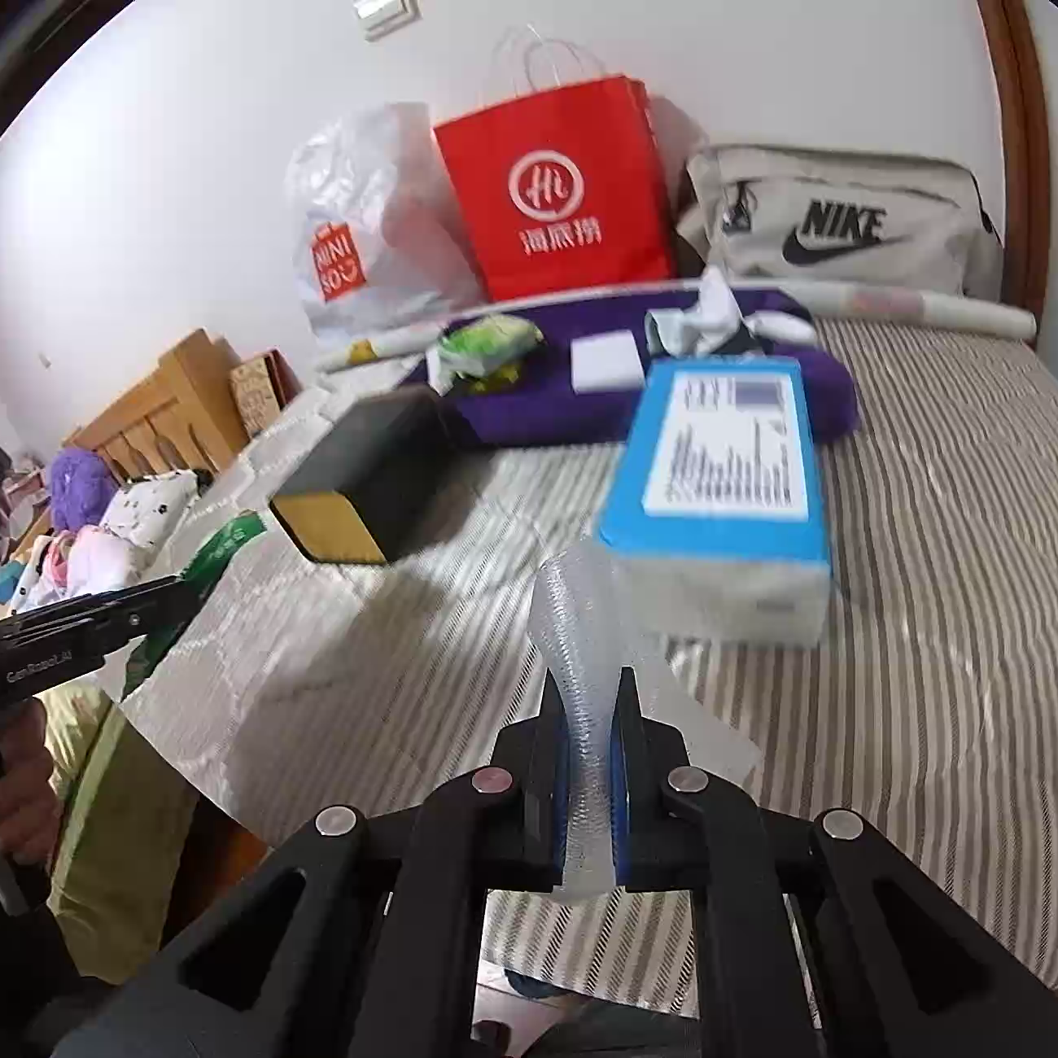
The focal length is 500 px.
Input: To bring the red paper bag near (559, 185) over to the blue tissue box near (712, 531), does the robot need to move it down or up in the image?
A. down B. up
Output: A
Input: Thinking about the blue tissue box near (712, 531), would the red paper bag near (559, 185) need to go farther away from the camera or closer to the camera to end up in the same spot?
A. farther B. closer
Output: B
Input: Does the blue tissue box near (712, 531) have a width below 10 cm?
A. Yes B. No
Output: A
